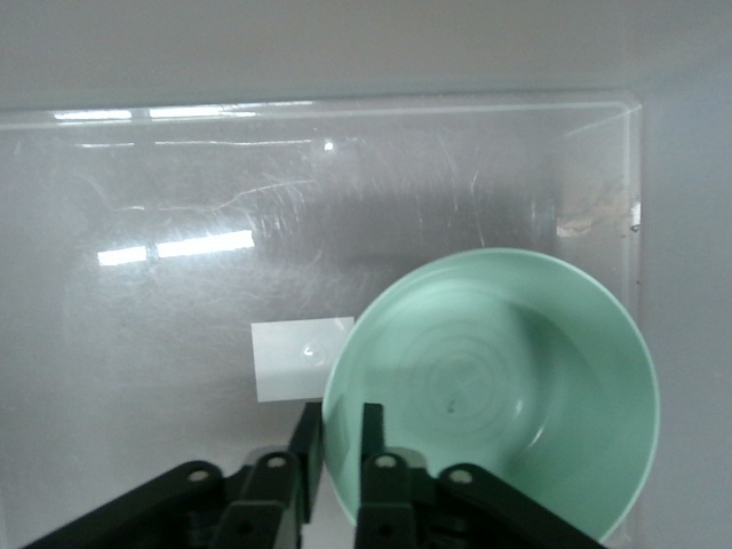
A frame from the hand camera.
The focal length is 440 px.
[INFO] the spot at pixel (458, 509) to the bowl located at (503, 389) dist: 105 mm
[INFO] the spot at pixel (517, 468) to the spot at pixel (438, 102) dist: 165 mm
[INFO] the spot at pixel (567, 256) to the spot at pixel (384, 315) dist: 87 mm
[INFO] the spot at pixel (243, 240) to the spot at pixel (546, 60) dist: 138 mm
